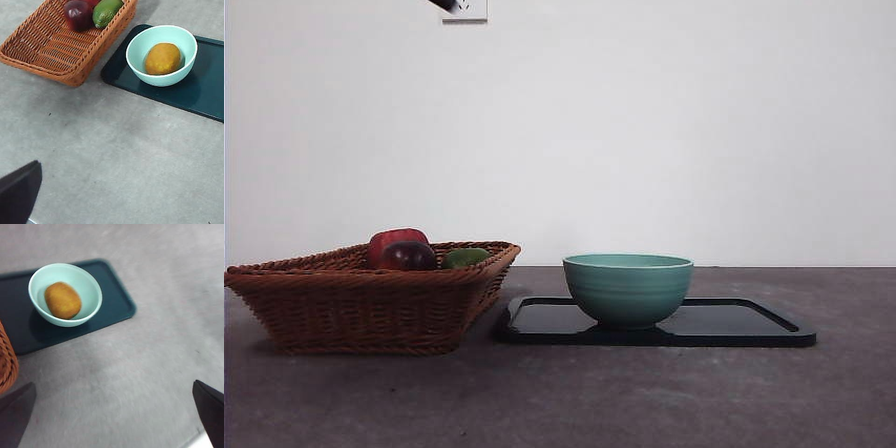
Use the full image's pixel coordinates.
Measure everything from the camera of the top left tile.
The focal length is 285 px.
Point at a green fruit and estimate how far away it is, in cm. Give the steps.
Pixel: (106, 11)
Edge pixels: (97, 4), (113, 16)
Size in the image = √((113 - 97)² + (16 - 4)²) = 20 px
Real size ≈ 4.2 cm
Distance = focal length · real size / size in the image = 285 · 4.2 / 20 = 59.9 cm
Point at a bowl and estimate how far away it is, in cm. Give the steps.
Pixel: (161, 78)
Edge pixels: (125, 56), (195, 56)
Size in the image = 195 - 125 = 70 px
Real size ≈ 11.5 cm
Distance = focal length · real size / size in the image = 285 · 11.5 / 70 = 46.8 cm
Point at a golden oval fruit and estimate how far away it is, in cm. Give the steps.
Pixel: (162, 58)
Edge pixels: (145, 58), (180, 58)
Size in the image = 180 - 145 = 35 px
Real size ≈ 5.9 cm
Distance = focal length · real size / size in the image = 285 · 5.9 / 35 = 48.0 cm
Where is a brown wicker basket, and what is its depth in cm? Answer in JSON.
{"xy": [53, 50], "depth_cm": 59.3}
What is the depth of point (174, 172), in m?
0.408
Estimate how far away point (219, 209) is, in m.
0.369
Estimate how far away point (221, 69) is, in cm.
49.8
